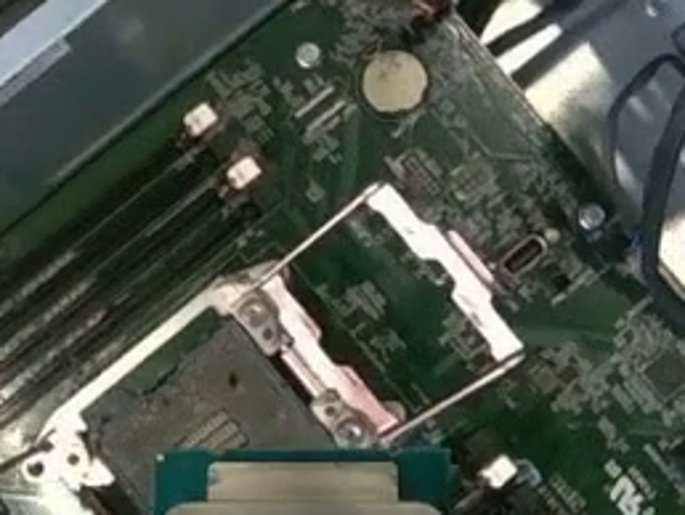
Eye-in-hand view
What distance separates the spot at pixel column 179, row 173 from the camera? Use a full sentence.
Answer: The spot at pixel column 179, row 173 has a depth from the camera of 32.1 cm.
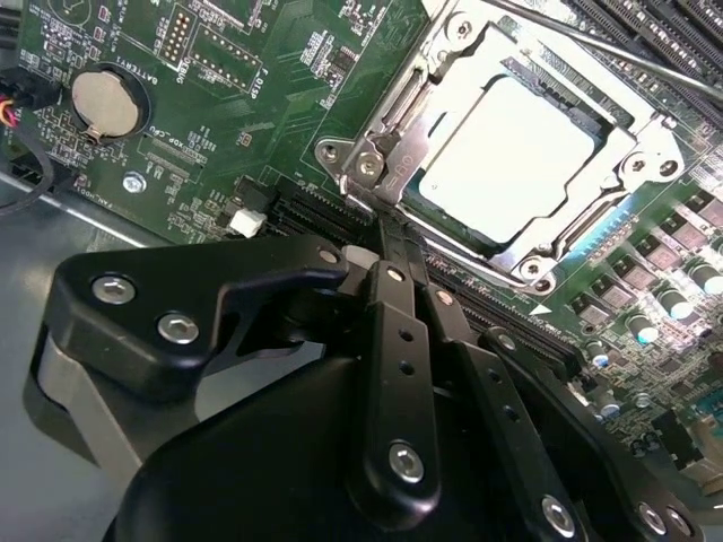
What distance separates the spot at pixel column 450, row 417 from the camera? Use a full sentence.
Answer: The spot at pixel column 450, row 417 has a depth from the camera of 8.6 cm.
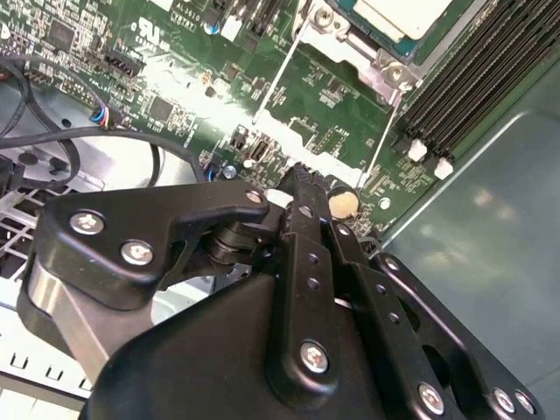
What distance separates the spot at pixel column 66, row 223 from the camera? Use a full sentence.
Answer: The spot at pixel column 66, row 223 has a depth from the camera of 6.7 cm.
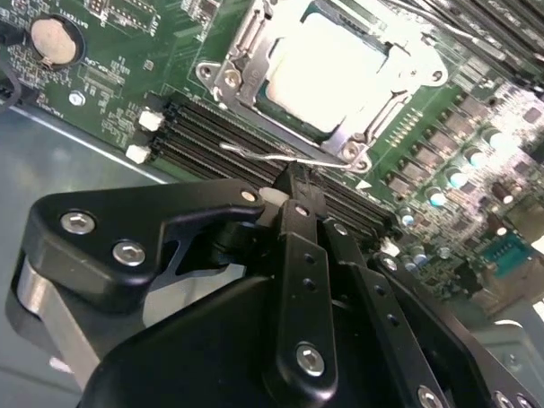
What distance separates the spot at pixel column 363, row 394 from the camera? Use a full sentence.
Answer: The spot at pixel column 363, row 394 has a depth from the camera of 6.8 cm.
